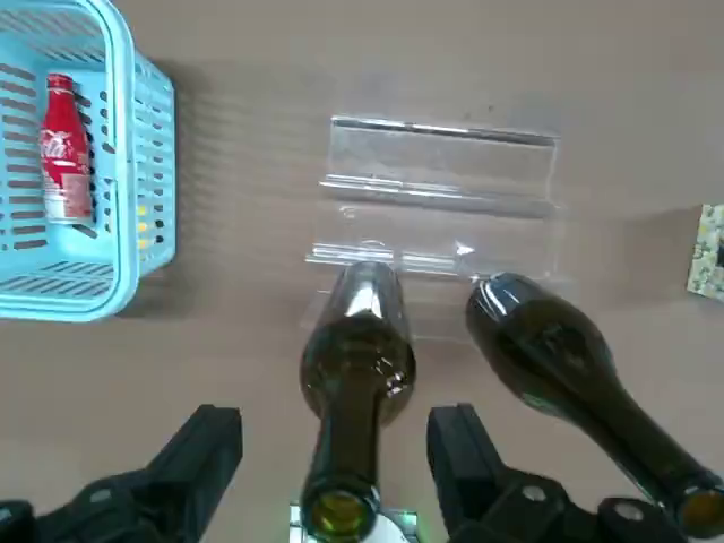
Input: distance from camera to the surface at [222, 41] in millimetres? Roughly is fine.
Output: About 559 millimeters
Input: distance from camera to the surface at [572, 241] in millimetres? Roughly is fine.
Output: About 596 millimeters
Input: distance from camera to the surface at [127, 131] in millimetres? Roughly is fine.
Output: About 417 millimeters
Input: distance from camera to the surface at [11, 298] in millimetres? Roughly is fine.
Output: About 461 millimeters
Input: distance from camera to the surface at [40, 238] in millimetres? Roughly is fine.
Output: About 579 millimeters
